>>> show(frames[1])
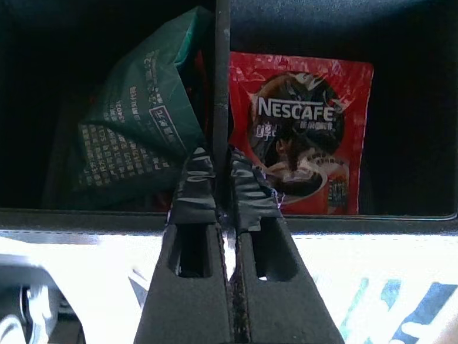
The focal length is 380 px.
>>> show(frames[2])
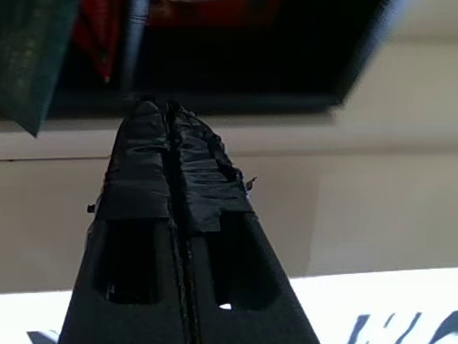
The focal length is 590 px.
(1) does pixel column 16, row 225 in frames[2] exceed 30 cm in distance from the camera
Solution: no
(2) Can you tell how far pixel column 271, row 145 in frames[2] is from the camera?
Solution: Roughly 25.2 cm from the viewpoint.
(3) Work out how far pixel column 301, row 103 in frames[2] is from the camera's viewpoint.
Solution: The depth is 24.2 cm.
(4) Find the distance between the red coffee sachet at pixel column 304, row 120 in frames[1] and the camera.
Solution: The camera is 20.6 cm from the red coffee sachet at pixel column 304, row 120 in frames[1].
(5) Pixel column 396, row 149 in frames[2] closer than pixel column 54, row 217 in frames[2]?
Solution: no
